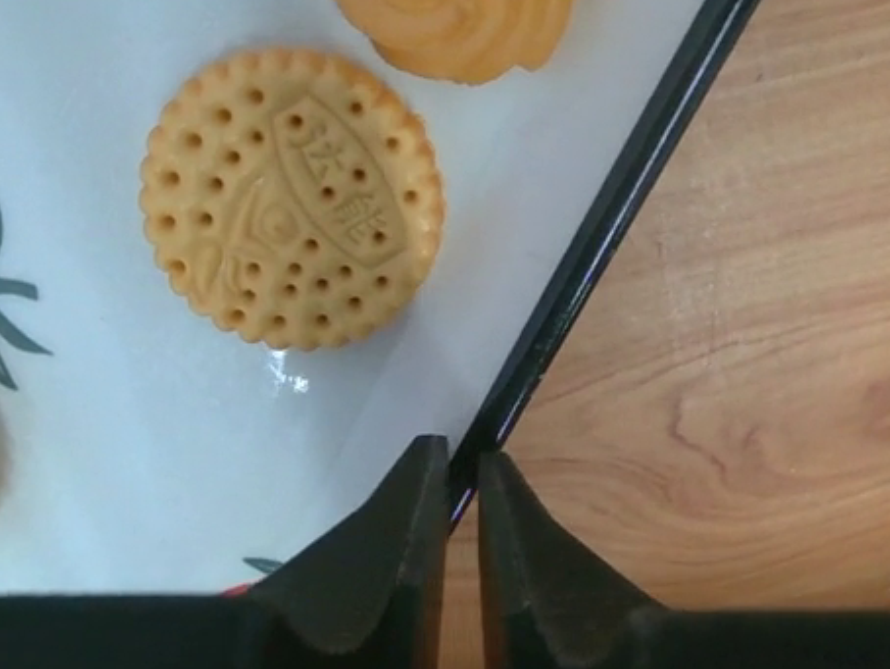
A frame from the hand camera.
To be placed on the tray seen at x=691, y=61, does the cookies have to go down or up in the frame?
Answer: Up.
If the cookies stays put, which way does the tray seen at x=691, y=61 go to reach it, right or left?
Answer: Left.
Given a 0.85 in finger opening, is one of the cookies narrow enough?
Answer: No.
